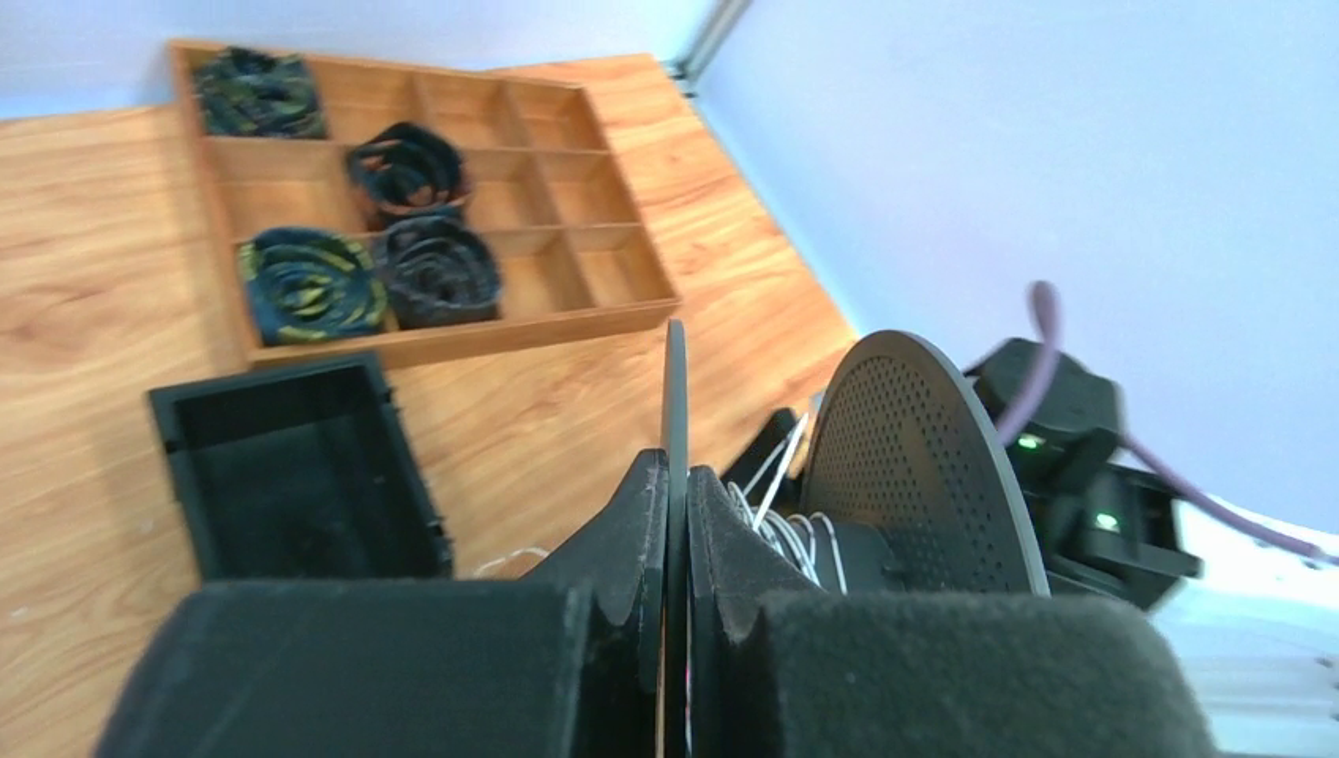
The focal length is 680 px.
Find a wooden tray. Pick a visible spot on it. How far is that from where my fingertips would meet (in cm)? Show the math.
Where the fingertips would meet: at (678, 470), depth ≈ 14.9 cm
Wooden tray: at (588, 288), depth ≈ 58.6 cm
Ahead = object depth - fingertip depth = 58.6 - 14.9 = 43.7 cm
Right of the fingertips ≈ -8.0 cm
Down from the fingertips ≈ -10.2 cm
Straight-line distance = sqrt(ahead^2 + right^2 + down^2) = sqrt(43.7^2 + (-8.0)^2 + (-10.2)^2) = 45.6 cm
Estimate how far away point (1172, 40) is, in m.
0.583
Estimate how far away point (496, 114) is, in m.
0.653
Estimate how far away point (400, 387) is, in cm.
50.9
